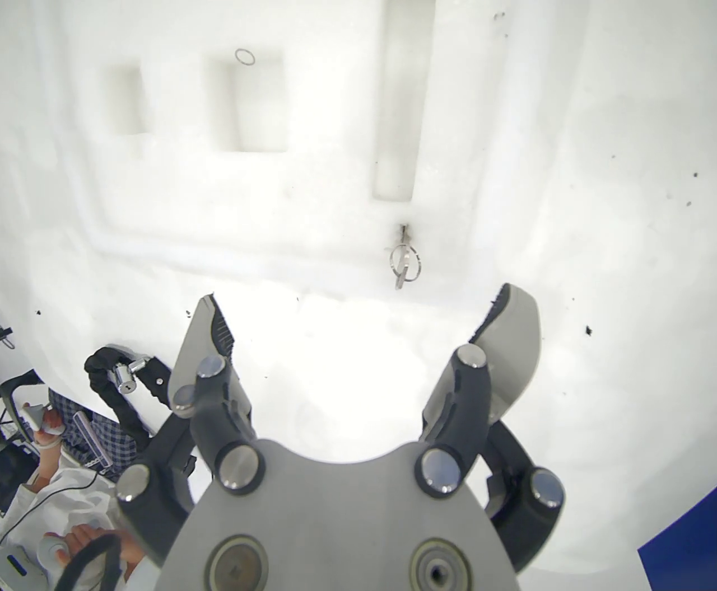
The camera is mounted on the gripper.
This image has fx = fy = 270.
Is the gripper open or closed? It is open
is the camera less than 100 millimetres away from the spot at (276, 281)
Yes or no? no
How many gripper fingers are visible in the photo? Two fingers
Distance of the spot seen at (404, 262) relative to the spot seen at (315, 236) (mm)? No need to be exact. 57
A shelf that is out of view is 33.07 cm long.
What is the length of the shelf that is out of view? The out-of-view shelf is 33.07 cm long.
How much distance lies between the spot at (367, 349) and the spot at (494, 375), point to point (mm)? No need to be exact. 161
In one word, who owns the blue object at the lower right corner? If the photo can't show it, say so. Unknown
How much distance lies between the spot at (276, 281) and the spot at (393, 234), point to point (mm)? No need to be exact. 120
